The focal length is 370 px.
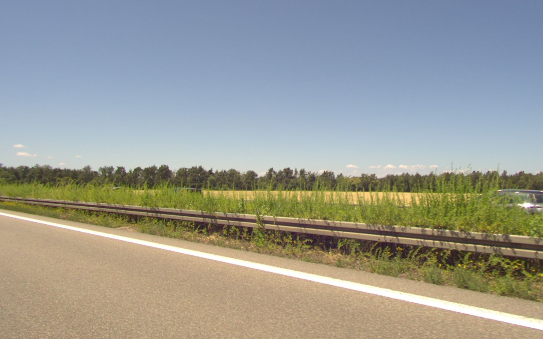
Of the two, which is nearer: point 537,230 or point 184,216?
point 537,230

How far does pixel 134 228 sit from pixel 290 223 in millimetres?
6630

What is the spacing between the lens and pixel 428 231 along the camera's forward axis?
589 cm

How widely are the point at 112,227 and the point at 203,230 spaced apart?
3.39m

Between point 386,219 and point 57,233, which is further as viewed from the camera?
point 57,233

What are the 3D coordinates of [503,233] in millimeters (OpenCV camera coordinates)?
(3294, 886, 5145)

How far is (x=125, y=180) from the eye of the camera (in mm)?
15164

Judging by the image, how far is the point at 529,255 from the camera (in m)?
4.91

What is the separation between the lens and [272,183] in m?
10.3

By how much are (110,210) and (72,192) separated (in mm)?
6284

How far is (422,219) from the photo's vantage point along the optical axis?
6.23m

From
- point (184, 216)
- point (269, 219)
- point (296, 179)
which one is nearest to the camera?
point (269, 219)

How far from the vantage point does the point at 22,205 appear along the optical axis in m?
22.2

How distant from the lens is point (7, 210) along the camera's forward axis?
21.9 meters

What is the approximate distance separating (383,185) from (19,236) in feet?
33.6

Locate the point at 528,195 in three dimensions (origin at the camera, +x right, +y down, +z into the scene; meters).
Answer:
(3.50, 0.35, 4.93)

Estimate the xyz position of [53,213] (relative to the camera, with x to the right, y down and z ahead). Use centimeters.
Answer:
(-970, 193, 1713)

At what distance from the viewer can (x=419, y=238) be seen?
6.08 metres

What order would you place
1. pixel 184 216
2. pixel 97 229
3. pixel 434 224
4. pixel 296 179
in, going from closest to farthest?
1. pixel 434 224
2. pixel 296 179
3. pixel 184 216
4. pixel 97 229

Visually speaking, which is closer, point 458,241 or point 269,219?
point 458,241

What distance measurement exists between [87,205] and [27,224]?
2.09 meters

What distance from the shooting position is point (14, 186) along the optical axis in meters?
26.6

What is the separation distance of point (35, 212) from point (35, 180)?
753 centimetres
